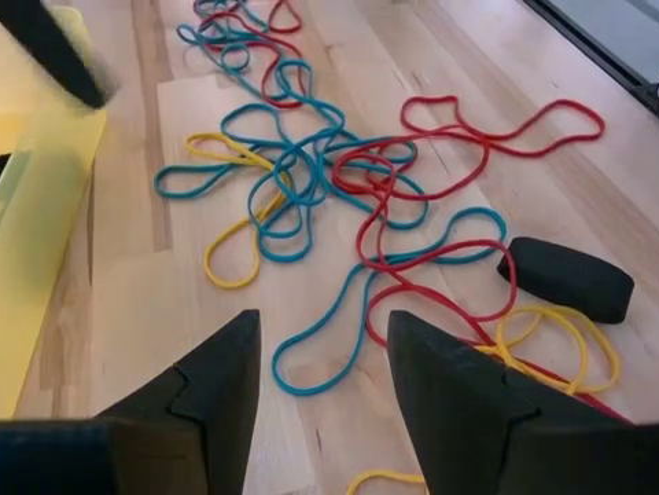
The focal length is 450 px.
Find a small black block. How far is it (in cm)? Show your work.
Location: (573, 279)
Edges: (558, 303), (580, 251)
Apparent span = √((580 − 558)² + (303 − 251)²) = 56 px
Actual span ≈ 2.6 cm
Depth = focal length × actual span ÷ apparent span = 450 × 2.6 ÷ 56 = 20.9 cm
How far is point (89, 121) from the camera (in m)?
0.276
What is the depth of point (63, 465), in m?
0.035
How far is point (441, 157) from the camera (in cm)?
27.2
